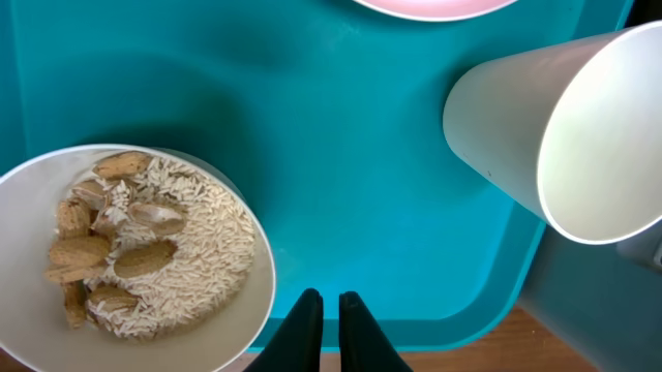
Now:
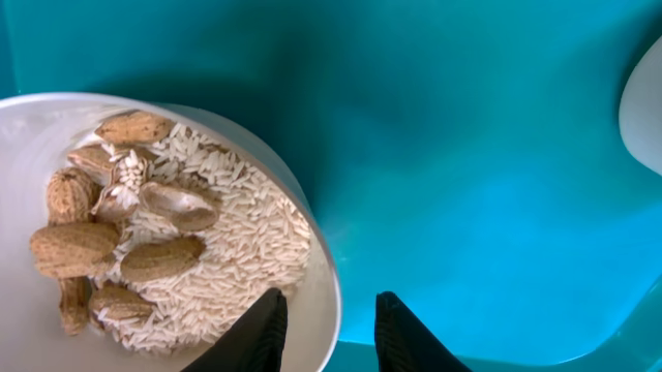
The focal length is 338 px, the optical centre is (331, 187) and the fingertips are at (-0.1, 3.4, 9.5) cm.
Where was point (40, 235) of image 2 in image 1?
[57, 245]
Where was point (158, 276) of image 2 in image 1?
[143, 271]
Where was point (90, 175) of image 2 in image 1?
[87, 202]
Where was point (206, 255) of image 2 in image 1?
[178, 253]
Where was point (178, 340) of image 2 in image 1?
[159, 324]
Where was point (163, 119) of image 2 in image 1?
[144, 157]
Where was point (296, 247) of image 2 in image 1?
[244, 240]
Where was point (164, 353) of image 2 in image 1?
[148, 337]
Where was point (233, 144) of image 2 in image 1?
[193, 170]
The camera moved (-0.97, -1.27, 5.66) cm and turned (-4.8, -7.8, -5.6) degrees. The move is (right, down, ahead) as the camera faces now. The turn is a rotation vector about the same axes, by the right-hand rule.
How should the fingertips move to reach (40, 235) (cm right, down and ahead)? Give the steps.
Match in image 1: (57, 245)
Lens distortion: small
Without the rotation = (57, 245) rotated by (4.8, 7.8, 5.6) degrees = (125, 190)
Shift in x = 125 - 40 = 85 px
Pixels from centre = 125 - 331 = -206 px
Depth = (focal length × move right - pixels from centre × move ahead) / shift = (338 × (-0.97) - (-206) × 5.66) / 85 = (-327.86 - (-1165.96)) / 85 = 838.1 / 85 = 9.9 cm
Right of the camera ≈ -8.7 cm
Down from the camera ≈ 1.4 cm
From the fingertips = (right, down, depth) - fingertips = (-8.7, 1.4, 9.9) - (-0.1, 3.4, 9.5) = (-8.6, -2.0, 0.4) cm
Would closing now pinch that exact spot? no
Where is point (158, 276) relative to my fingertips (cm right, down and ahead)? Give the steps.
Match in image 1: (143, 271)
Lens distortion: small
Without the rotation = (143, 271) rotated by (4.8, 7.8, 5.6) degrees = (196, 222)
Shift in y = 222 - 276 = -54 px
Pixels from centre = 222 - 187 = 35 px
Depth = (focal length × move down - pixels from centre × move ahead) / shift = (338 × (-1.27) - 35 × 5.66) / (-54) = (-429.26 - 198.1) / (-54) = -627.36 / (-54) = 11.6 cm
Right of the camera = (x - centre x) × depth / focal length = (158 - 331) × 11.6 / 338 = -5.9 cm
Down from the camera = (y - centre y) × depth / focal length = (276 - 187) × 11.6 / 338 = 3.1 cm
From the fingertips = (right, down, depth) - fingertips = (-5.9, 3.1, 11.6) - (-0.1, 3.4, 9.5) = (-5.8, -0.3, 2.1) cm
Would closing now pinch that exact spot? no
